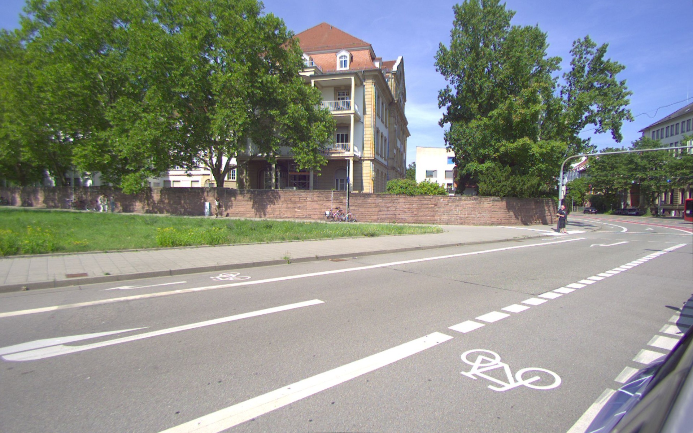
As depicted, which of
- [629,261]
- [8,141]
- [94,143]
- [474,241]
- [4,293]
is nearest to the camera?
[4,293]

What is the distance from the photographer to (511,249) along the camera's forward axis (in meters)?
13.8

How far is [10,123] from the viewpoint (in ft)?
93.2

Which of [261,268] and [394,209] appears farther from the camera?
[394,209]

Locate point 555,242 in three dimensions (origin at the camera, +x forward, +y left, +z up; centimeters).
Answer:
(1692, -1010, -136)

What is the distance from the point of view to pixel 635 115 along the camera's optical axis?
26102 mm

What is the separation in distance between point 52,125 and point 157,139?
11.4m

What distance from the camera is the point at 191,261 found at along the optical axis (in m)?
8.96

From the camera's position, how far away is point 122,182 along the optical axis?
1225 inches

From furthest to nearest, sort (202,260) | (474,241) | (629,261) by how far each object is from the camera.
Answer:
(474,241) → (629,261) → (202,260)

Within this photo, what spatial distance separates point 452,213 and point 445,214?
0.59m

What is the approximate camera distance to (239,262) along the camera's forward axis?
9048 mm

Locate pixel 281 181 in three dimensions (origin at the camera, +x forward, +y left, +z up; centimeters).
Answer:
(4054, 680, 337)

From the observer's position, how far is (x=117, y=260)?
8.59m

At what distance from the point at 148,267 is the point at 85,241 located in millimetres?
3962

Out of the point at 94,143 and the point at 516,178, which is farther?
the point at 94,143

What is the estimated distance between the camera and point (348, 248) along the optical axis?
39.6 feet

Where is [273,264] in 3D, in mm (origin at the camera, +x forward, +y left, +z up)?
(9428, 1809, -1322)

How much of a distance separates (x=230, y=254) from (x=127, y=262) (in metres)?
2.53

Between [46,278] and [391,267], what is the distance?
7.32 metres

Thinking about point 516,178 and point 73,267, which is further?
point 516,178

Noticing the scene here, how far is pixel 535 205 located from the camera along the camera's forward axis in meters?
31.3

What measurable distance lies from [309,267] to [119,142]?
23447 millimetres
